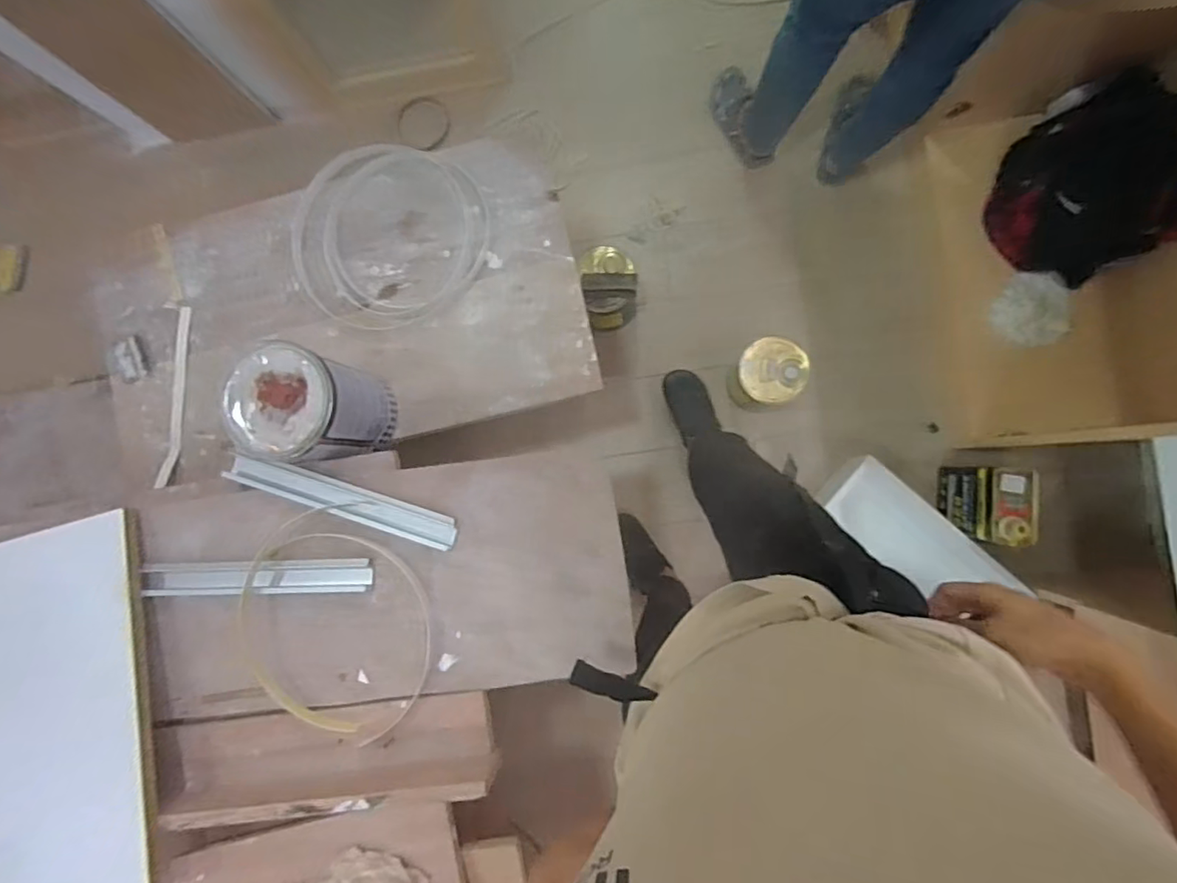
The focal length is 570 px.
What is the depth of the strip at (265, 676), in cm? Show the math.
Edges: (336, 506), (336, 736)
Real size ~ 31.2 cm
Size in the image = 736 - 506 = 230 px
Depth = focal length * real size / size in the image = 570 * 31.2 / 230 = 77.3 cm
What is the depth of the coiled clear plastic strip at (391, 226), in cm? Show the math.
Edges: (291, 237), (491, 237)
Real size ~ 34.3 cm
Size in the image = 491 - 291 = 200 px
Depth = focal length * real size / size in the image = 570 * 34.3 / 200 = 97.8 cm
